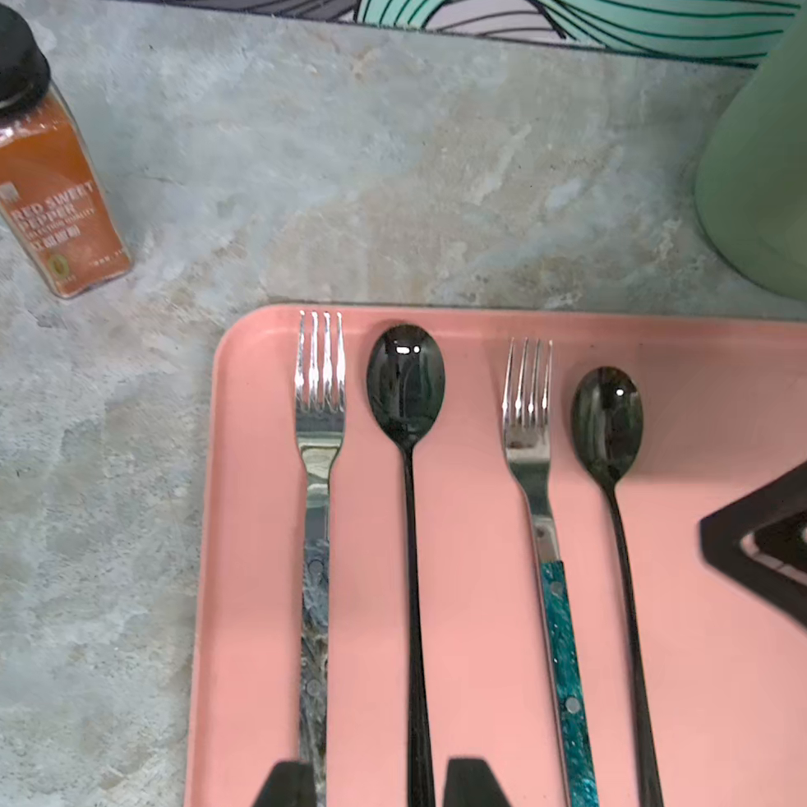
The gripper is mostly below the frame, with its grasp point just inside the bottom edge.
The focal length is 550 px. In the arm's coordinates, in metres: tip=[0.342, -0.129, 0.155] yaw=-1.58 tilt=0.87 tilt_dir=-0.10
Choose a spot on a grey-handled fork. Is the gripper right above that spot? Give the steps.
Grey-handled fork: pixel (318, 483)
Spot straight below the gripper: (346, 741)
Error right in the image ≈ -0.015 m
Error up in the image ≈ 0.104 m
Image right, in the arm's axes = (cos(yaw), sin(yaw)) = (cos(-1.58), sin(-1.58)) = (-0.009, -1.000)
Image up, in the arm's axes = (-sin(yaw), cos(yaw)) = (1.000, -0.009)
Move = error right × image right + error up × image up = -0.015 × (-0.009, -1.000) + 0.104 × (1.000, -0.009) = (0.104, 0.014) m
New position = tip + move = (0.342, -0.129) + (0.104, 0.014) = (0.446, -0.115) m
Distance to move = √(0.104² + 0.014²) = 0.105 m
Lined up (within 0.02 m)? 0.105 ≥ 0.02, so no
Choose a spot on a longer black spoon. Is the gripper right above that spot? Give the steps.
Longer black spoon: pixel (407, 483)
Spot straight below the gripper: (346, 741)
Error right in the image ≈ 0.027 m
Error up in the image ≈ 0.105 m
Image right, in the arm's axes = (cos(yaw), sin(yaw)) = (cos(-1.58), sin(-1.58)) = (-0.009, -1.000)
Image up, in the arm's axes = (-sin(yaw), cos(yaw)) = (1.000, -0.009)
Move = error right × image right + error up × image up = 0.027 × (-0.009, -1.000) + 0.105 × (1.000, -0.009) = (0.105, -0.028) m
New position = tip + move = (0.342, -0.129) + (0.105, -0.028) = (0.447, -0.157) m
Distance to move = √(0.105² + (-0.028)²) = 0.109 m
Lined up (within 0.02 m)? 0.109 ≥ 0.02, so no
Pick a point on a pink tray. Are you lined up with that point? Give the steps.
Pink tray: pixel (753, 783)
Spot straight below the gripper: (346, 741)
Error right in the image ≈ 0.177 m
Error up in the image ≈ -0.016 m
Image right, in the arm's axes = (cos(yaw), sin(yaw)) = (cos(-1.58), sin(-1.58)) = (-0.009, -1.000)
Image up, in the arm's axes = (-sin(yaw), cos(yaw)) = (1.000, -0.009)
Move = error right × image right + error up × image up = 0.177 × (-0.009, -1.000) + (-0.016) × (1.000, -0.009) = (-0.018, -0.177) m
New position = tip + move = (0.342, -0.129) + (-0.018, -0.177) = (0.324, -0.306) m
Distance to move = √((-0.018)² + (-0.177)²) = 0.178 m
Lined up (within 0.02 m)? 0.178 ≥ 0.02, so no
